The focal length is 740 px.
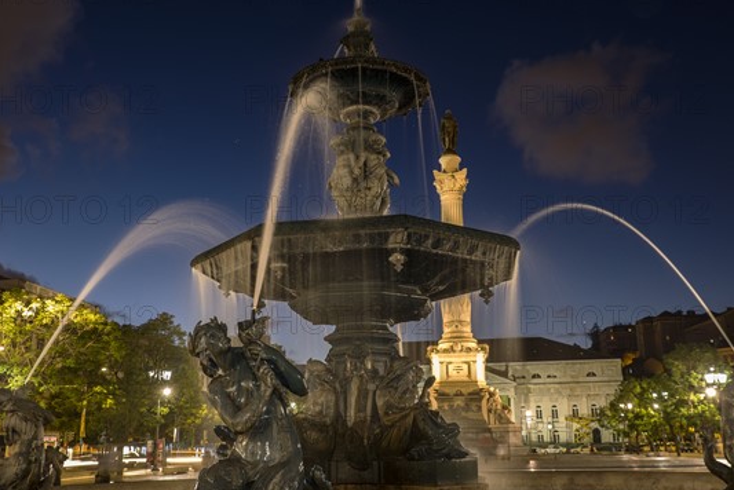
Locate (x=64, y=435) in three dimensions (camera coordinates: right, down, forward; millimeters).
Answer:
(-18265, 11501, 44873)

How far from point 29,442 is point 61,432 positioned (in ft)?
115

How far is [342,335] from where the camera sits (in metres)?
10.1

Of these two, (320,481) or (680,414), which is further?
(680,414)

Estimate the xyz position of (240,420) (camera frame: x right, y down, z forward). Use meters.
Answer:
(-0.98, 1.35, 5.72)

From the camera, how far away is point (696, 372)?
48768 millimetres

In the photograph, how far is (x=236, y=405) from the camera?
18.9 feet

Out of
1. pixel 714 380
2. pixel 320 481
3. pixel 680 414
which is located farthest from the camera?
pixel 680 414

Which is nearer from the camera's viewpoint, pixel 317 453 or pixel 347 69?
pixel 317 453

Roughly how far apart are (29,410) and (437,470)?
5.26 m

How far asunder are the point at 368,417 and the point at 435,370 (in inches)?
1044

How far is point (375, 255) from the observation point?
30.2 ft

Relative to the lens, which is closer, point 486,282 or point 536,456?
point 486,282

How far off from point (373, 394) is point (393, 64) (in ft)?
15.9

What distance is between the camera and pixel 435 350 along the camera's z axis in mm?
35393

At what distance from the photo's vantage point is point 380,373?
9530mm

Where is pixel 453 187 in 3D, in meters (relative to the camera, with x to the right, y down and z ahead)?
(4.44, -2.93, 37.78)

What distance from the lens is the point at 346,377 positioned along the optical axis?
30.8ft

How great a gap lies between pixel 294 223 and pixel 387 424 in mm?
2679

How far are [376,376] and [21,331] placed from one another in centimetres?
2174

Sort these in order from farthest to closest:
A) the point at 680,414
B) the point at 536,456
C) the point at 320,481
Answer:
the point at 680,414, the point at 536,456, the point at 320,481

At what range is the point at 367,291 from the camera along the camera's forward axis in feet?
32.4

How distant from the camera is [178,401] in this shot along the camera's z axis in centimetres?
4454
